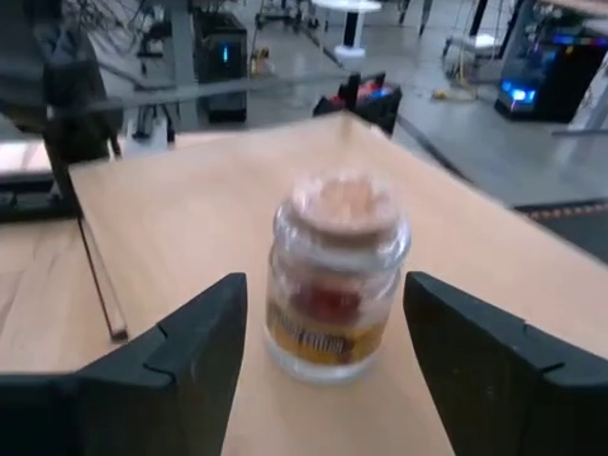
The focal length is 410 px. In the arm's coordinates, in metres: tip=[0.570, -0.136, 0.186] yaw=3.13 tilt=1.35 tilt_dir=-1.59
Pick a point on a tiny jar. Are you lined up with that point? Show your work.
Tiny jar: at (335, 278)
Going straight down, the gripper lands at: (328, 299)
Error right in the picture ≈ 0.000 m
Error up in the picture ≈ -0.005 m, ignoring height (the point only appears above the landing spot because of the viewpoint)
Picture right, in the arm's axes = (cos(yaw), sin(yaw)) = (cos(3.13), sin(3.13)) = (-1.000, 0.012)
Picture up, in the arm's axes = (-sin(yaw), cos(yaw)) = (-0.012, -1.000)
Move = error right × picture right + error up × picture up = 0.000 × (-1.000, 0.012) + (-0.005) × (-0.012, -1.000) = (0.000, 0.005) m
Target = tip + move = (0.570, -0.136) + (0.000, 0.005) = (0.570, -0.131) m
Distance to move = √(0.000² + 0.005²) = 0.005 m
Lined up (within 0.02 m)? 0.005 < 0.02, so yes
